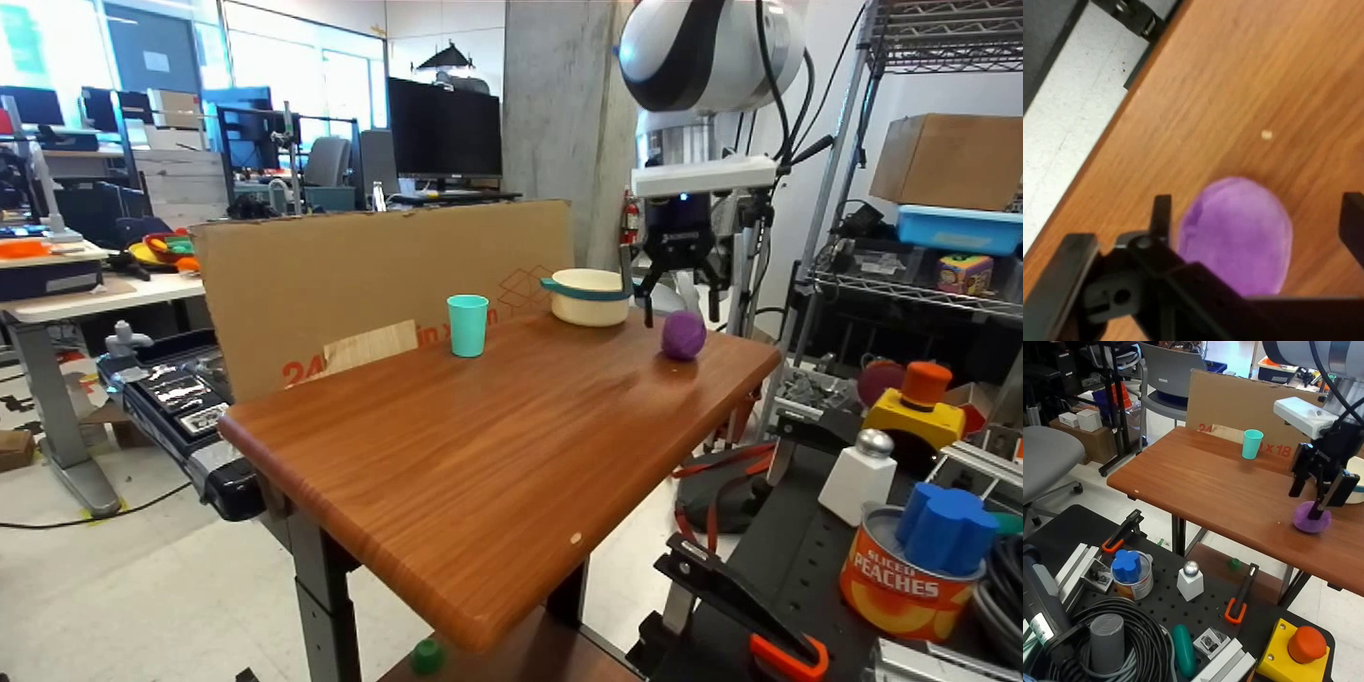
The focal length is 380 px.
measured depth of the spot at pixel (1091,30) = 886 millimetres
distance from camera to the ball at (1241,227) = 188 millimetres
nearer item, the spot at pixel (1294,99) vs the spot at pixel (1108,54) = The spot at pixel (1294,99)
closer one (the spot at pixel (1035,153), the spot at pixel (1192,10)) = The spot at pixel (1192,10)
